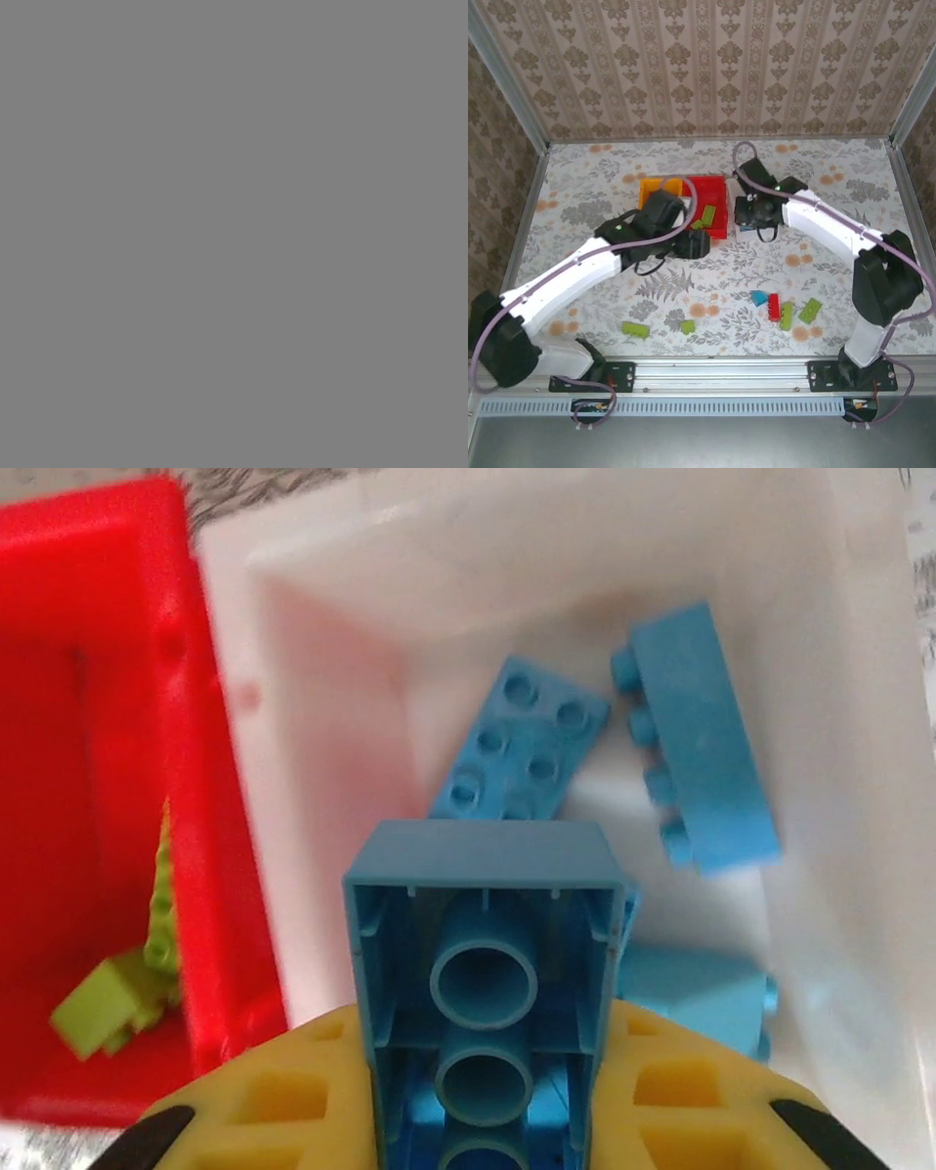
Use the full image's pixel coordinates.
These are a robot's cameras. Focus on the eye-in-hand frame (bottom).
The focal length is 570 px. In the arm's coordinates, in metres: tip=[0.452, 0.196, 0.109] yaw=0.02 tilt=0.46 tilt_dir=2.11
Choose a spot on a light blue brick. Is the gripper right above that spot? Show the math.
Light blue brick: pixel (483, 908)
Spot straight below the gripper: (479, 1036)
Error right in the image ≈ 0.005 m
Error up in the image ≈ 0.025 m
Image right, in the arm's axes = (cos(yaw), sin(yaw)) = (cos(0.02), sin(0.02)) = (1.000, 0.020)
Image up, in the arm's axes = (-sin(yaw), cos(yaw)) = (-0.020, 1.000)
Move = error right * image right + error up * image up = 0.005 * (1.000, 0.020) + 0.025 * (-0.020, 1.000) = (0.005, 0.025) m
Goal = tip + move = (0.452, 0.196) + (0.005, 0.025) = (0.457, 0.221) m
Distance to move = sqrt(0.005^2 + 0.025^2) = 0.025 m
Lined up (within 0.02 m)? 0.025 >= 0.02, so no
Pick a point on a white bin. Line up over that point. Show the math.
White bin: pixel (338, 600)
Spot straight below the gripper: (479, 1036)
Error right in the image ≈ -0.040 m
Error up in the image ≈ 0.085 m
Image right, in the arm's axes = (cos(yaw), sin(yaw)) = (cos(0.02), sin(0.02)) = (1.000, 0.020)
Image up, in the arm's axes = (-sin(yaw), cos(yaw)) = (-0.020, 1.000)
Move = error right * image right + error up * image up = -0.040 * (1.000, 0.020) + 0.085 * (-0.020, 1.000) = (-0.042, 0.084) m
Goal = tip + move = (0.452, 0.196) + (-0.042, 0.084) = (0.410, 0.280) m
Distance to move = sqrt((-0.042)^2 + 0.084^2) = 0.094 m
Lined up before moving (within 0.02 m)? 0.094 >= 0.02, so no
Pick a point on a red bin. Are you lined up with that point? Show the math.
Red bin: pixel (88, 688)
Spot straight below the gripper: (479, 1036)
Error right in the image ≈ -0.168 m
Error up in the image ≈ 0.082 m
Image right, in the arm's axes = (cos(yaw), sin(yaw)) = (cos(0.02), sin(0.02)) = (1.000, 0.020)
Image up, in the arm's axes = (-sin(yaw), cos(yaw)) = (-0.020, 1.000)
Move = error right * image right + error up * image up = -0.168 * (1.000, 0.020) + 0.082 * (-0.020, 1.000) = (-0.170, 0.079) m
Goal = tip + move = (0.452, 0.196) + (-0.170, 0.079) = (0.282, 0.275) m
Distance to move = sqrt((-0.170)^2 + 0.079^2) = 0.187 m
Lined up (within 0.02 m)? 0.187 >= 0.02, so no
